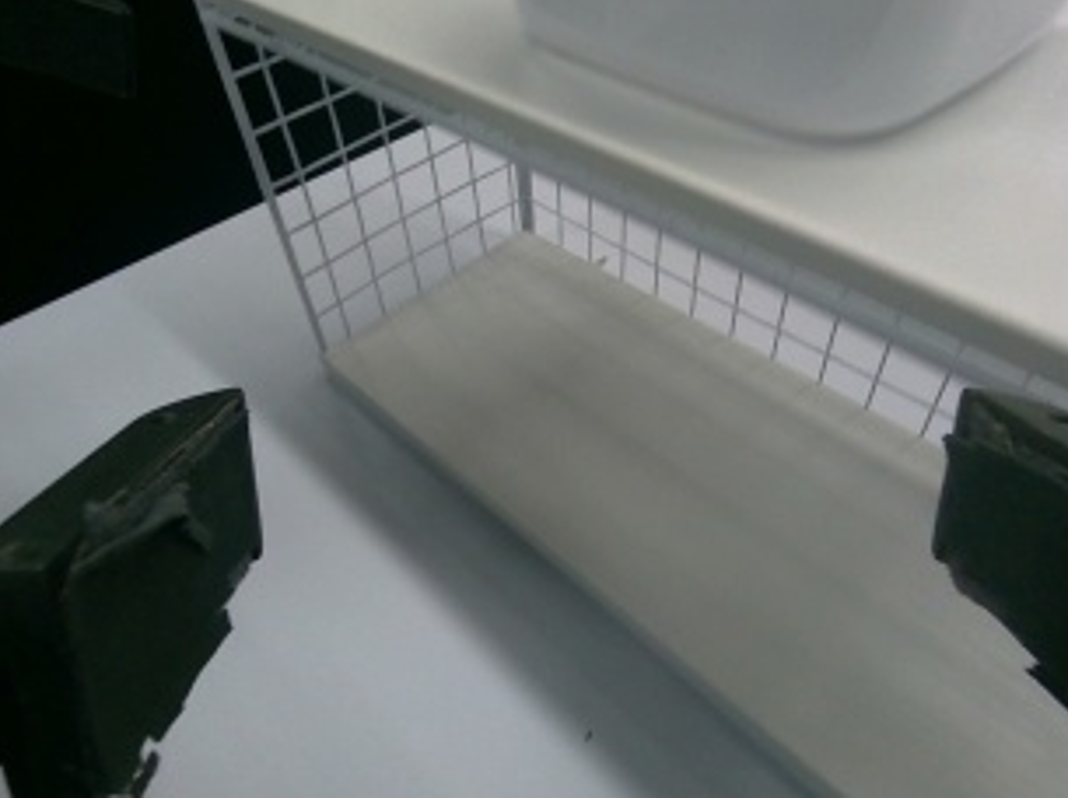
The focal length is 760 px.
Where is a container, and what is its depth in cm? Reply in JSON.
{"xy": [786, 29], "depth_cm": 15.3}
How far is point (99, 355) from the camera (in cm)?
45.0
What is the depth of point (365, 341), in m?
0.41
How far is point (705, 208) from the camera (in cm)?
15.2
